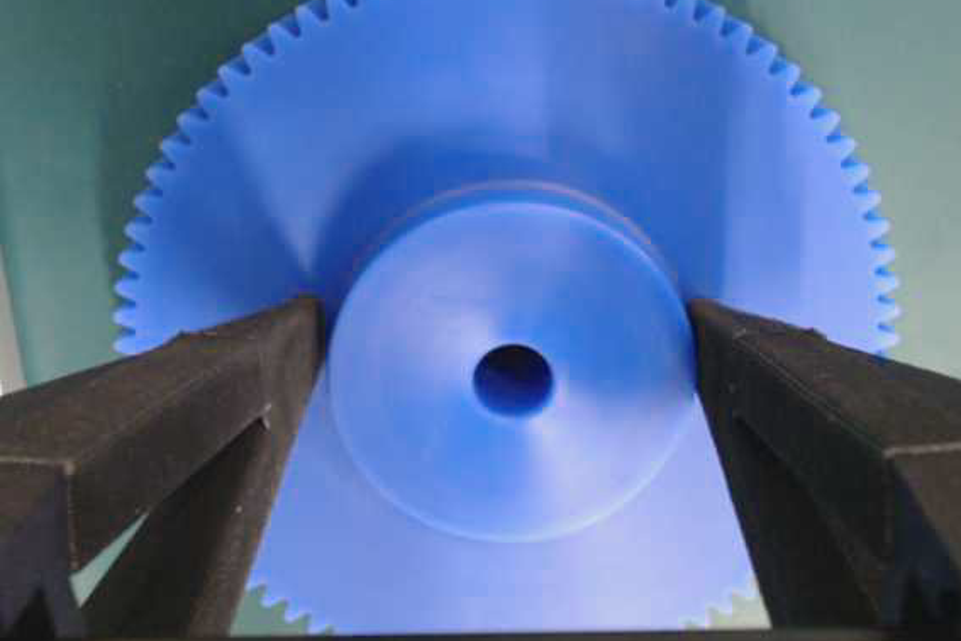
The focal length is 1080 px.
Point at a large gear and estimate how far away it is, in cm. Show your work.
Pixel: (511, 356)
Edge pixels: (120, 296), (893, 284)
Size in pixels = √((893 − 120)² + (296 − 284)²) = 773 px
True size ≈ 12.1 cm
Depth = focal length × true size ÷ size in pixels = 1080 × 12.1 ÷ 773 = 16.9 cm
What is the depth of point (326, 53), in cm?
15.6
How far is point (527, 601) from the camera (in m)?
0.18
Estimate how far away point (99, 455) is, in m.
0.10
